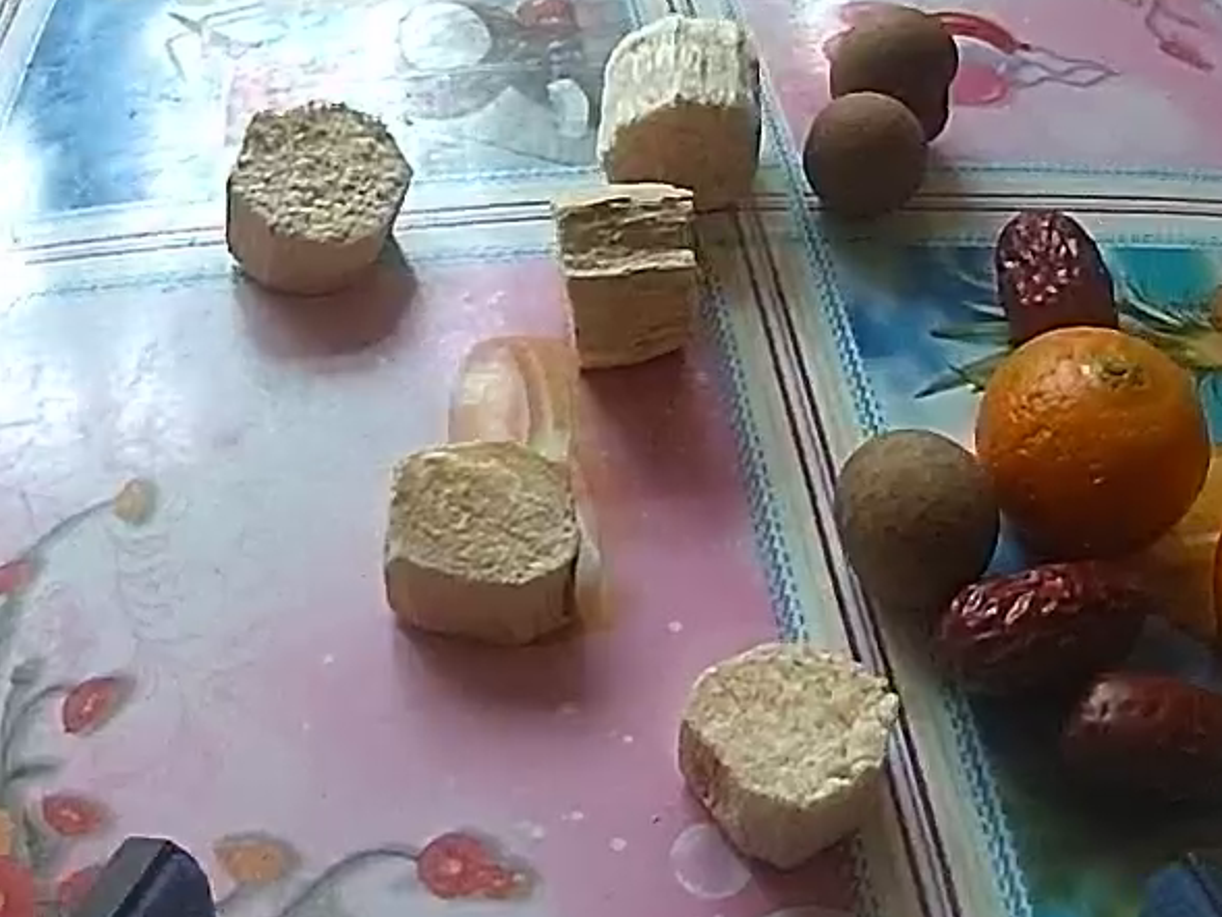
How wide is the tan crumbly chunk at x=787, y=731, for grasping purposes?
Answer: 2.3cm
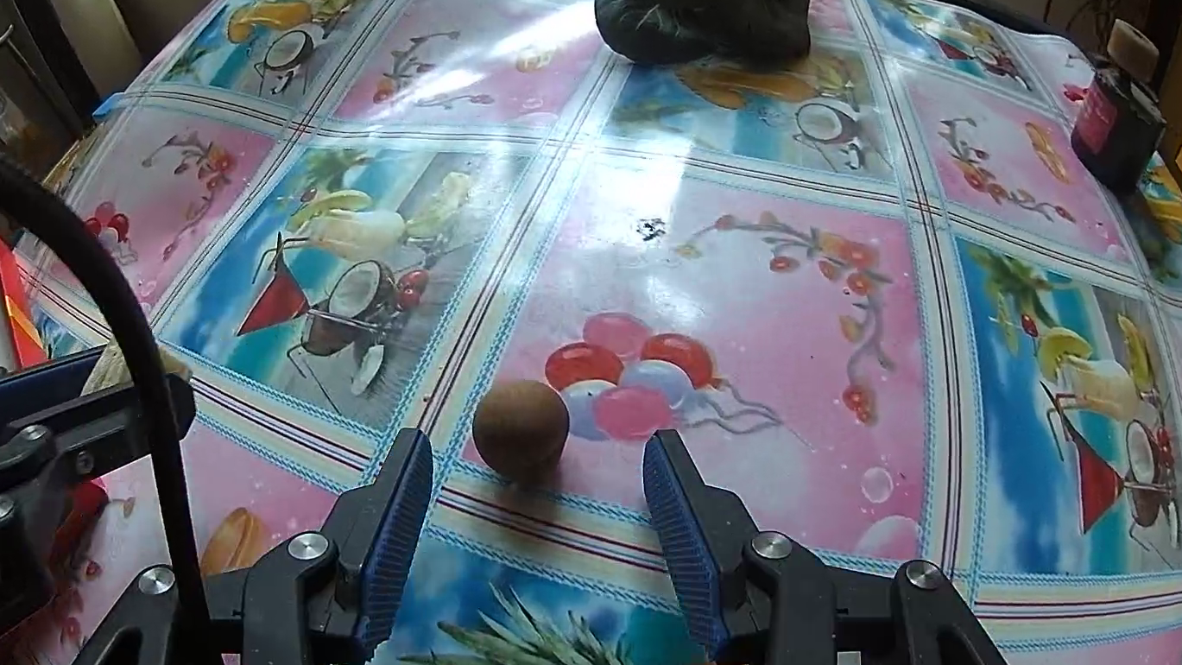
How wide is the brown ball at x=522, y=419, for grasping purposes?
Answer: 2.2cm
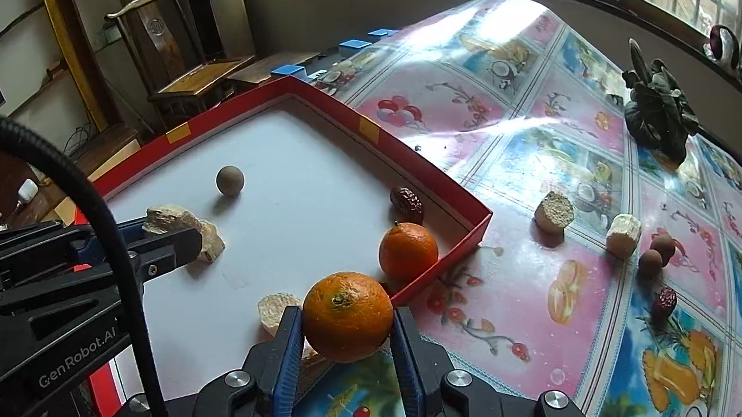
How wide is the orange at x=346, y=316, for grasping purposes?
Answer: 3.3cm
